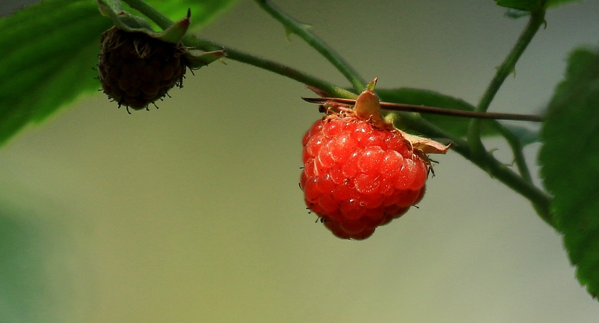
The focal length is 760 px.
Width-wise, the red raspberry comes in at 15 millimeters.
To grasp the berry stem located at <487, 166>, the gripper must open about 2 millimeters.
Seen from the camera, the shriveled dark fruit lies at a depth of 85 millimeters.
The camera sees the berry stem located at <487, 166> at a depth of 99 millimeters.
